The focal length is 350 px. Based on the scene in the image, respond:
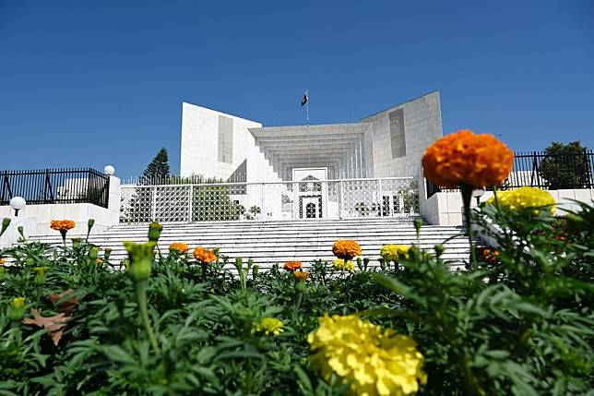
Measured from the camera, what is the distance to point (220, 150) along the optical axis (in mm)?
32125

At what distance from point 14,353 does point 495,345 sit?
4.88 ft

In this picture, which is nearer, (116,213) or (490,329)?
(490,329)

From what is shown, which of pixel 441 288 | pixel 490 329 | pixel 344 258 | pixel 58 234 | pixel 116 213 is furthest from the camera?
pixel 116 213

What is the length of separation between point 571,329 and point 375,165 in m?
27.8

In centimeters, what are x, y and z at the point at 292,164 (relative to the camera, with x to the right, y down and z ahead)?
(-25, -197, 2066)

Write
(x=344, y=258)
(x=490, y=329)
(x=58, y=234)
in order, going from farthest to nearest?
(x=58, y=234), (x=344, y=258), (x=490, y=329)

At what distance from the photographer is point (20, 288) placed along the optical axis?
1.79m

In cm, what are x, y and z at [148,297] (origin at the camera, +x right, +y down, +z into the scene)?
(-54, 36, 126)

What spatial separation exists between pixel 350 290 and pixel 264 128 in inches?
682

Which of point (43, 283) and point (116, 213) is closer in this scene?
point (43, 283)

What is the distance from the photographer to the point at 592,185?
10500mm

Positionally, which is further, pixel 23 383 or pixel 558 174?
pixel 558 174

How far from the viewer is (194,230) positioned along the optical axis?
10.4 metres

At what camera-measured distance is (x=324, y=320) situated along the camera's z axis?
93cm

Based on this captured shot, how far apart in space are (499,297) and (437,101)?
84.4ft

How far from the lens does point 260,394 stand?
1037mm

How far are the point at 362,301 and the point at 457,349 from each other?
109 centimetres

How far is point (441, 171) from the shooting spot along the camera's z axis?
3.78ft

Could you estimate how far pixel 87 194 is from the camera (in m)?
11.5

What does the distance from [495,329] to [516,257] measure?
0.28 meters

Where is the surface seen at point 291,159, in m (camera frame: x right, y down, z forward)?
(-0.30, -2.27, 20.34)

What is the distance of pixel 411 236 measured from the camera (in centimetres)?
876
